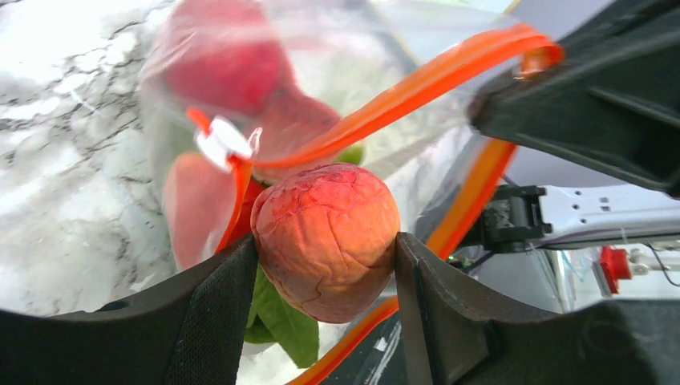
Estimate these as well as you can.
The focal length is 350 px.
(1) i need the depth for the point at (361, 195)
Solution: around 12.8cm
(2) Can you tell how far the point at (74, 111) is from the camera?
Solution: around 23.9cm
(3) Can you estimate how far the point at (622, 72) is from the point at (361, 195)?
Solution: around 9.3cm
(4) How far is the point at (74, 111) located from the point at (51, 265)?
Solution: around 10.5cm
(5) Under 10cm from the camera, the point at (51, 265)?
Solution: no
(6) Depth to the point at (133, 86), please.
Solution: around 26.9cm
